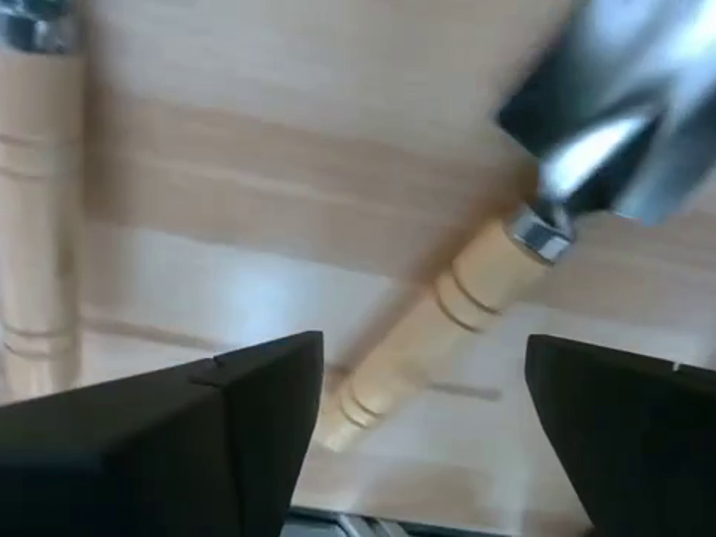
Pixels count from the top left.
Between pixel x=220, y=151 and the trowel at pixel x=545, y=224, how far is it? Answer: 75 mm
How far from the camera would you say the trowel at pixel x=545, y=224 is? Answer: Approximately 104 mm.
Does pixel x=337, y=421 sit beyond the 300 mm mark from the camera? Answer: no
